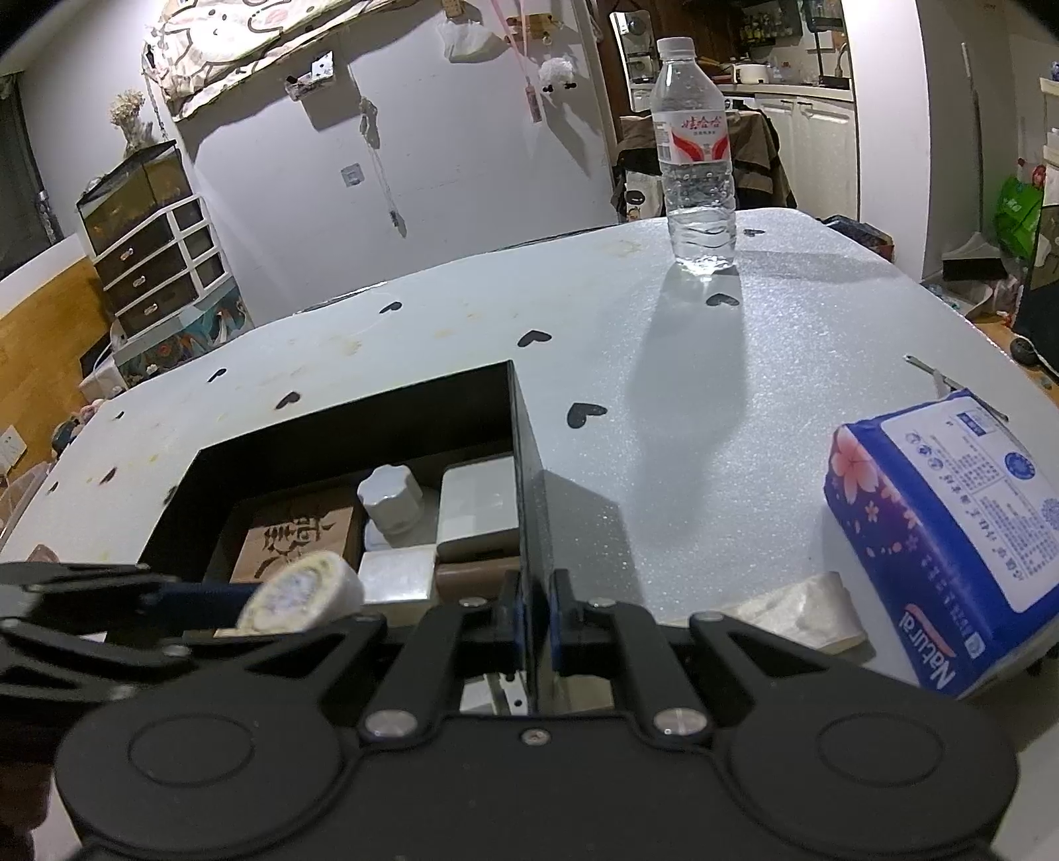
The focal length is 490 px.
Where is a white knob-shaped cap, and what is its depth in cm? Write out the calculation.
Location: (391, 497)
Endpoints: (367, 513), (418, 484)
Span in pixels = sqrt((418 - 367)^2 + (513 - 484)^2) = 59 px
True span ≈ 2.7 cm
Depth = focal length * true span / span in pixels = 490 * 2.7 / 59 = 22.4 cm
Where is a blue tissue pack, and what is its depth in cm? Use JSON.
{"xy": [946, 512], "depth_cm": 12.4}
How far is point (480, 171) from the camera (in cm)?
108.2
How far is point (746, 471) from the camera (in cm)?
22.8
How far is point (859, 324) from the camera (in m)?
0.302
